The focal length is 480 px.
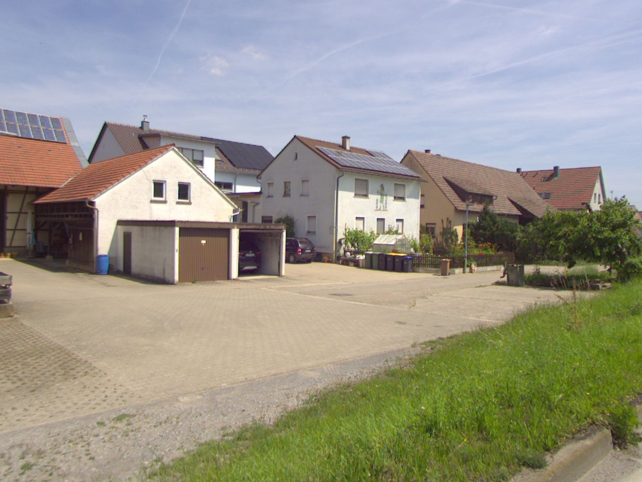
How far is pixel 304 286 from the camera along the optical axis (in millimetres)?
20373

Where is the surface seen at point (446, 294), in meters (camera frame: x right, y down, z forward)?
(4.53, 1.89, 17.84)

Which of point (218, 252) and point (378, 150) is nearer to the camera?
point (218, 252)

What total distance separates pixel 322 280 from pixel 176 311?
11097 millimetres

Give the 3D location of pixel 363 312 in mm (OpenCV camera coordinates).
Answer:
(1124, 1842, 13106)

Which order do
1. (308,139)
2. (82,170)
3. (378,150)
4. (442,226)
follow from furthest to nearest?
1. (442,226)
2. (378,150)
3. (308,139)
4. (82,170)

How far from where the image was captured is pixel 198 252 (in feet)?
66.2

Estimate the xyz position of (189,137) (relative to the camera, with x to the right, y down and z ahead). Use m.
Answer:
(-10.92, -8.26, 39.31)

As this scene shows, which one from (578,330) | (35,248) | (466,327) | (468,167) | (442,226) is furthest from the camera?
(468,167)

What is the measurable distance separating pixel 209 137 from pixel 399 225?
19958mm

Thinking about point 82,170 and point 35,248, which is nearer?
point 35,248

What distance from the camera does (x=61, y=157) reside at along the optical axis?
33.4 m

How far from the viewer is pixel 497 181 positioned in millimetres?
58191

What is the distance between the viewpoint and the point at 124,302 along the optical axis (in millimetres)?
13975

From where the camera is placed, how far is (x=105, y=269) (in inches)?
886

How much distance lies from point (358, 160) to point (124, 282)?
21964mm

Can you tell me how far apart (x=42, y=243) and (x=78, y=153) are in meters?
7.14

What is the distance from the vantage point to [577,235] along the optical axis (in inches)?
817

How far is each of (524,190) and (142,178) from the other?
51.0m

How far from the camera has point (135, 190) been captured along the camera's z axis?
24.0 m

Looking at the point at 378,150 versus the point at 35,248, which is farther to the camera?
the point at 378,150

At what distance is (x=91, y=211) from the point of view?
22.9m

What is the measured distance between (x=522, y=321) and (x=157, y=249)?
14.9 meters
